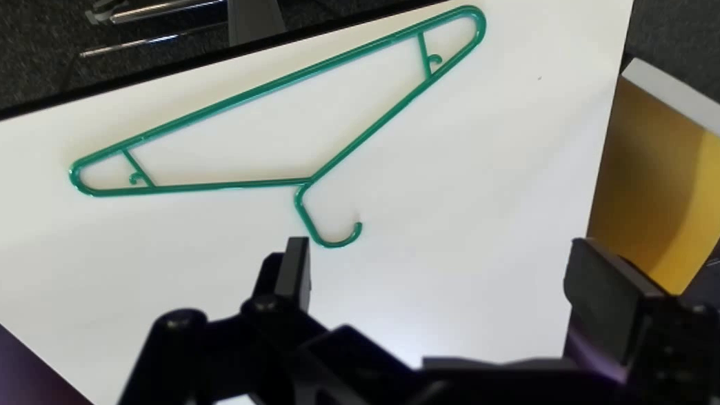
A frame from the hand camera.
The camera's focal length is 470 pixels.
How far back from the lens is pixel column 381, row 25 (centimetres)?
About 41.7 cm
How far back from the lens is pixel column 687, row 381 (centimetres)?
About 8.6 cm
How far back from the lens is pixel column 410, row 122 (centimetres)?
About 49.2 cm
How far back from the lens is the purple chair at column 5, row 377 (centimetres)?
About 61.3 cm
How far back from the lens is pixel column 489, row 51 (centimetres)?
About 46.1 cm
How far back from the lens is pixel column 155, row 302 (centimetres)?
About 57.2 cm
